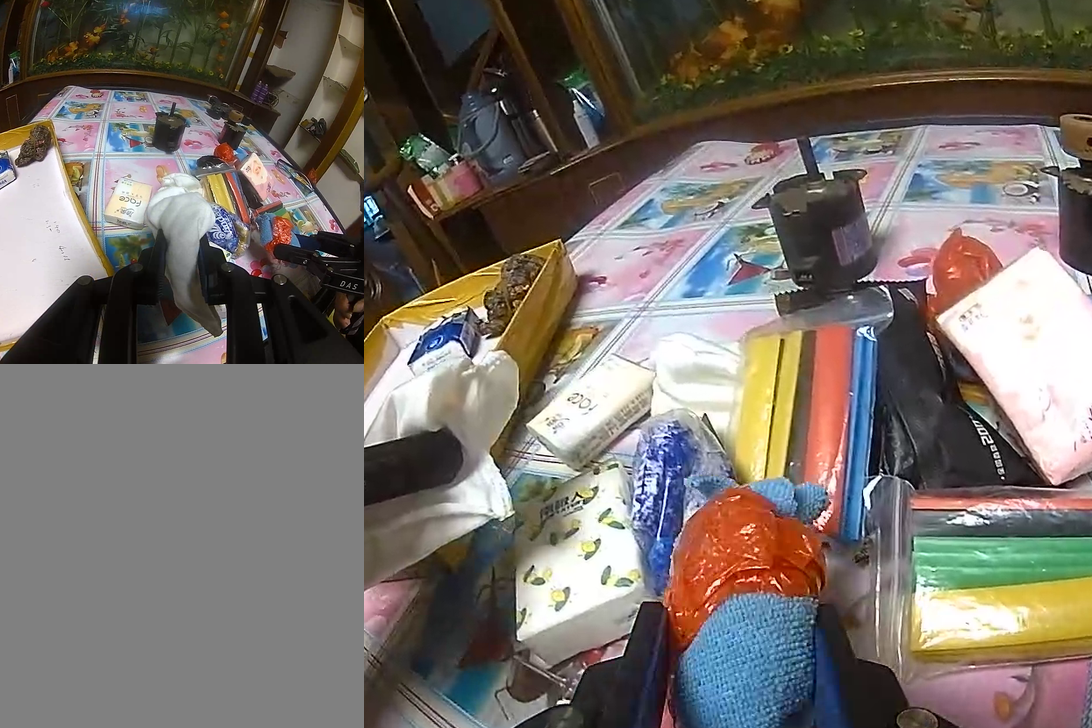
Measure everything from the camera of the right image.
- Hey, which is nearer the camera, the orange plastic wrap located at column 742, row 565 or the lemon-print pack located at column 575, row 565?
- Closer: the orange plastic wrap
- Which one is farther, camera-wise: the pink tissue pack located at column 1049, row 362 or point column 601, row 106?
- Point column 601, row 106 is the more distant one.
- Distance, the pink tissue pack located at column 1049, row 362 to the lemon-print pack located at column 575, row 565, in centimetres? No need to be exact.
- Somewhere around 19 centimetres.
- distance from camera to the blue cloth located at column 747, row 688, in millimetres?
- Approximately 88 millimetres.
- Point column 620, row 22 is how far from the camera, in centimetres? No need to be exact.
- Approximately 140 centimetres.
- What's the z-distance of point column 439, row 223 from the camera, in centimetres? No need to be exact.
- 193 centimetres from the camera.
